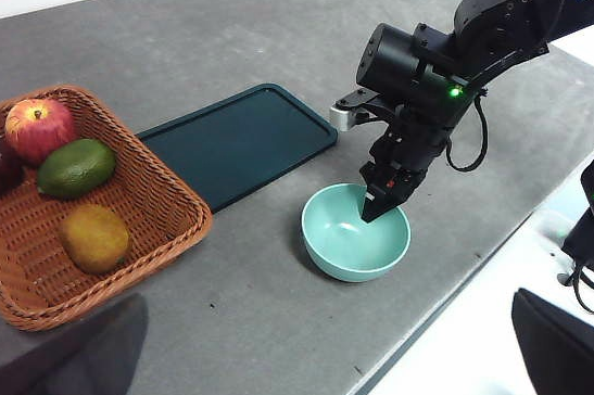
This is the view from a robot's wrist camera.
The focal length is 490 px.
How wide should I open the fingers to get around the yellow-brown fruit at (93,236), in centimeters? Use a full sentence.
A gripper closing on the yellow-brown fruit at (93,236) needs an opening of about 6.8 cm.
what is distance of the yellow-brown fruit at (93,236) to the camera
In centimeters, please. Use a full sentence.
In camera coordinates, the yellow-brown fruit at (93,236) has a depth of 46.9 cm.
